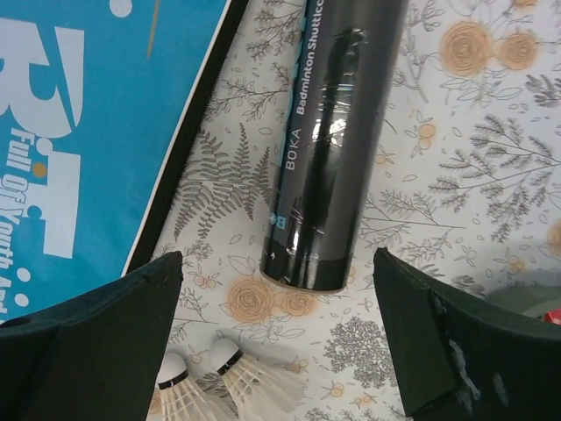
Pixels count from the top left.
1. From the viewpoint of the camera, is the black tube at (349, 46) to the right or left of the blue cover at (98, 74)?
Right
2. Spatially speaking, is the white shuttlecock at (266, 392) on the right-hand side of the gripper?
No
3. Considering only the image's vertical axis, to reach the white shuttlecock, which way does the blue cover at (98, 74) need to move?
Down
